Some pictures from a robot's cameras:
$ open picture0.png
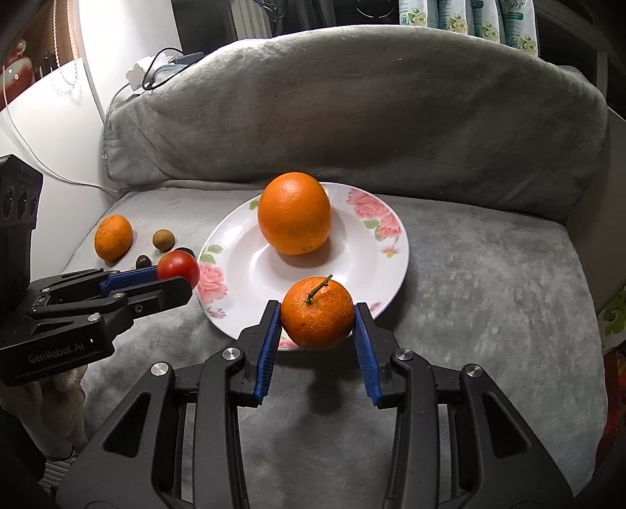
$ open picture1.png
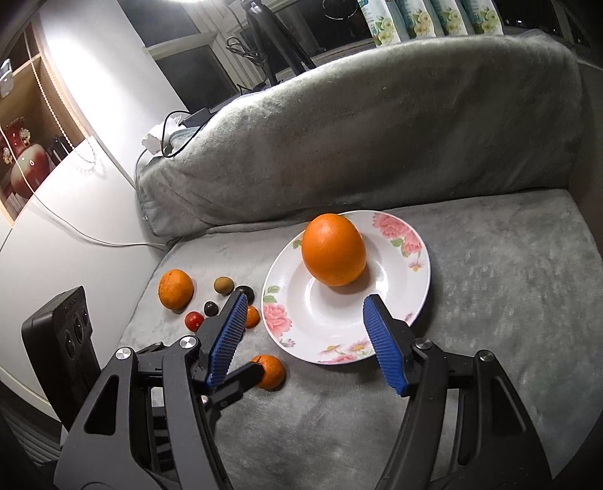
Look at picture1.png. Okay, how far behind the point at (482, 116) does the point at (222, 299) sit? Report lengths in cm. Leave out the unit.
16.7
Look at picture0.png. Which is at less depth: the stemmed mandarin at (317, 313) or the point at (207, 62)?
stemmed mandarin at (317, 313)
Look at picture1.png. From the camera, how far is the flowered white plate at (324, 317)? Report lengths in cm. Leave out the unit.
23.3
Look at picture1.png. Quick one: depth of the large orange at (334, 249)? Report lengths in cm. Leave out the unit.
21.8
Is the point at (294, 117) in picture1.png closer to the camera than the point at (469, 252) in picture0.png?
nope
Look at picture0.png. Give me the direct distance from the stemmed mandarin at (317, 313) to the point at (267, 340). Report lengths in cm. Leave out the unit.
2.6
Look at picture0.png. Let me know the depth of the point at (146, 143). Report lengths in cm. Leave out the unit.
34.0
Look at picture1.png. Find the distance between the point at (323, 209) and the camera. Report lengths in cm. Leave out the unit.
33.8
